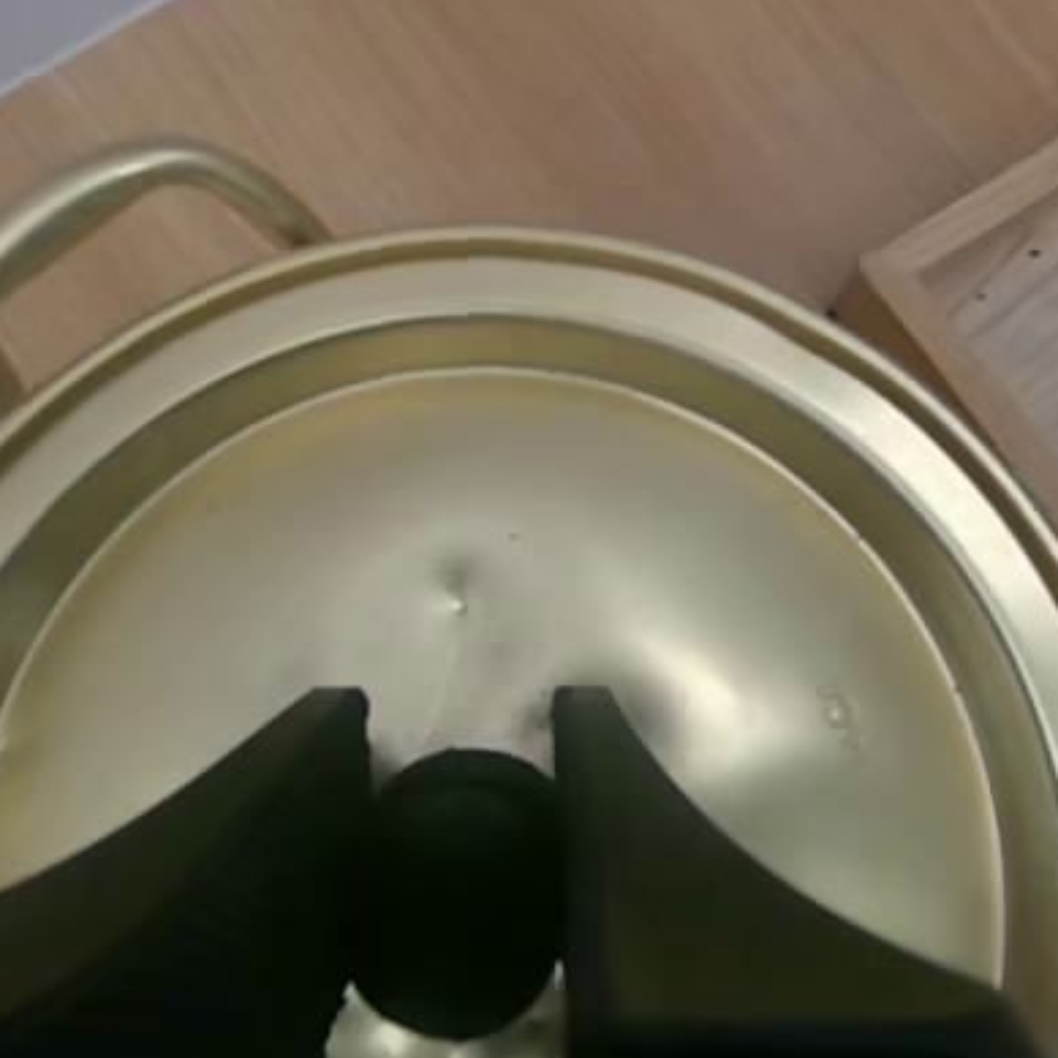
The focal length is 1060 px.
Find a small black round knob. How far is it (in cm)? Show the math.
Location: (461, 890)
Opposite edges: (445, 1037), (481, 748)
Apparent size = √((481 - 445)² + (1037 - 748)²) = 291 px
Real size ≈ 2.9 cm
Depth = focal length · real size / apparent size = 1060 · 2.9 / 291 = 10.6 cm
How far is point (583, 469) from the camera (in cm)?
14.1
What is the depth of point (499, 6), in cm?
24.3
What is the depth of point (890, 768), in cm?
13.3
